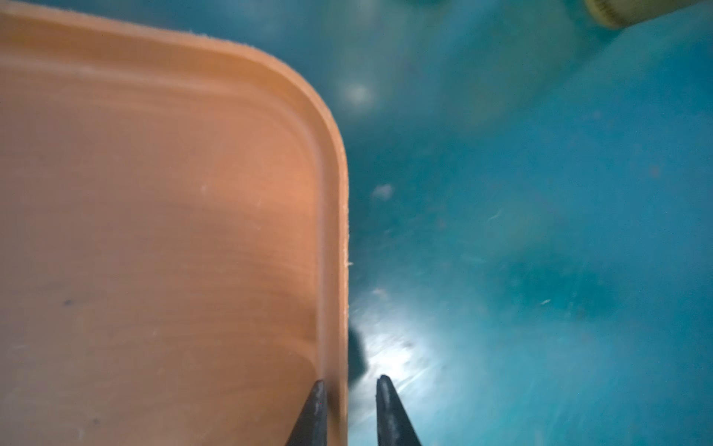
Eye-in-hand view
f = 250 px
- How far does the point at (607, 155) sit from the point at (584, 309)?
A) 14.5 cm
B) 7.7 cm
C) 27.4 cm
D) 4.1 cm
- B
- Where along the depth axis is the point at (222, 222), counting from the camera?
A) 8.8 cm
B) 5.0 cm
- A
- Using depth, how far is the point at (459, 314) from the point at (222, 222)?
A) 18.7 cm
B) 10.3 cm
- B
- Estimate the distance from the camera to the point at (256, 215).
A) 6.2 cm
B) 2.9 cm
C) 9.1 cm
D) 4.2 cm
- C
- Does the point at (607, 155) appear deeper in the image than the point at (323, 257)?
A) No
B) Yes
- B
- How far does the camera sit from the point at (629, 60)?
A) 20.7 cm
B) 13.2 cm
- B
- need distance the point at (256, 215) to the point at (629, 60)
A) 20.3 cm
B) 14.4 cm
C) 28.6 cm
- A
